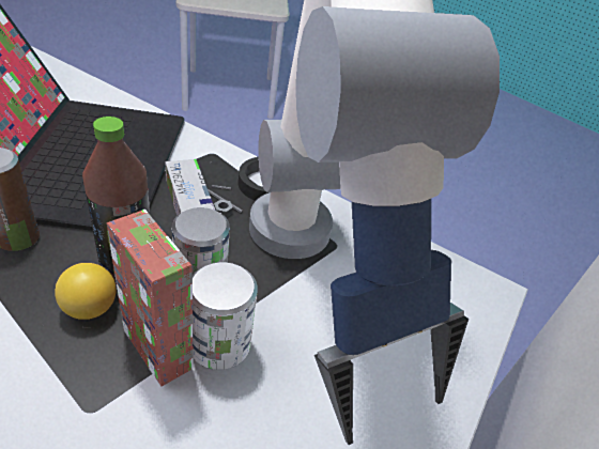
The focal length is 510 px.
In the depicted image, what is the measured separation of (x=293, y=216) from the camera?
0.709 meters

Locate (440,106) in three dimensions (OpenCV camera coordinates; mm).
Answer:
(84, -70, 303)

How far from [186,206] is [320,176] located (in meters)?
0.206

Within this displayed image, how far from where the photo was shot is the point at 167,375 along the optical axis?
21.73 inches

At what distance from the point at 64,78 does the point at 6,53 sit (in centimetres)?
20.3

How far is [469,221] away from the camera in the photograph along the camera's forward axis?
1.938 meters

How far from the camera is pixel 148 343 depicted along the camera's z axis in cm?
53.3

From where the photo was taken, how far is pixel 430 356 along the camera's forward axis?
640mm

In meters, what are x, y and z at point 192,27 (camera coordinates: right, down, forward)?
(-0.501, -0.920, 2.382)

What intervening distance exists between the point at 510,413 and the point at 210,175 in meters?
0.584

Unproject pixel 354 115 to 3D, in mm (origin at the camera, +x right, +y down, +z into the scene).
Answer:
(32, -62, 291)

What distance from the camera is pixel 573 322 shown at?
627 millimetres

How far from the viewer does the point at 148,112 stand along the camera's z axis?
0.949 meters

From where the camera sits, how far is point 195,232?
0.573 metres

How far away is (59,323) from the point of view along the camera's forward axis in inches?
23.65
